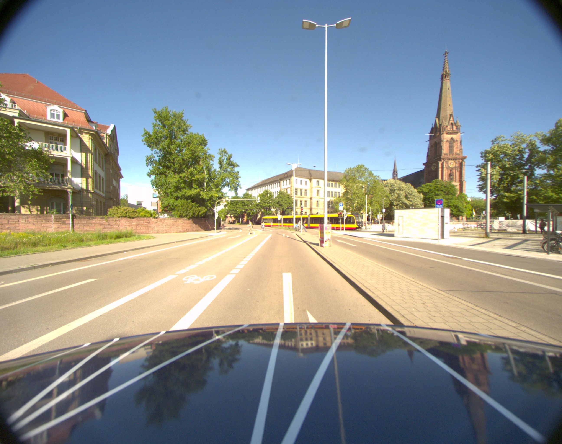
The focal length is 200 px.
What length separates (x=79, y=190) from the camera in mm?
28866

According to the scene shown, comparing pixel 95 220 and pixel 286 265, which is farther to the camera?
pixel 95 220

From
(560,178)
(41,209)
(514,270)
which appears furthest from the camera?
(560,178)

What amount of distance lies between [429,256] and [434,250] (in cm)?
251

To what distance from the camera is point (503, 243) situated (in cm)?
1514

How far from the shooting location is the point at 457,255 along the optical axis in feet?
32.4

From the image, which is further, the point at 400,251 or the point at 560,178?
the point at 560,178

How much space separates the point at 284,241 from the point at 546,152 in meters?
61.6

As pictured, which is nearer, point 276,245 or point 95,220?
point 276,245

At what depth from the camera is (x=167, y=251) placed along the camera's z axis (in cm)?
1267

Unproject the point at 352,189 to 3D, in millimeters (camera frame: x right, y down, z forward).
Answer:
(24006, -11828, 66909)

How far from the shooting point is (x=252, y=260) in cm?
888

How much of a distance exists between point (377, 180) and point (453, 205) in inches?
1512

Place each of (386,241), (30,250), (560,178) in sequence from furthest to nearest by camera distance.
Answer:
1. (560,178)
2. (386,241)
3. (30,250)

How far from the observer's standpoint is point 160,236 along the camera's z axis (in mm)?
22338

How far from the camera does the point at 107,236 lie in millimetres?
15868

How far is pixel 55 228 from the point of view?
19372mm

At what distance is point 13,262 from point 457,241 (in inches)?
1097

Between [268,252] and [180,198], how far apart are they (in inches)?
1233

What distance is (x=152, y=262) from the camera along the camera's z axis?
8980mm

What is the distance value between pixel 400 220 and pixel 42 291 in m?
23.2

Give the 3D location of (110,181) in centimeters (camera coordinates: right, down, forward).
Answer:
(-3508, -873, 4039)

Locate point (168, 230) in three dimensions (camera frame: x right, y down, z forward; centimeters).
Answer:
(-1609, 92, 2797)
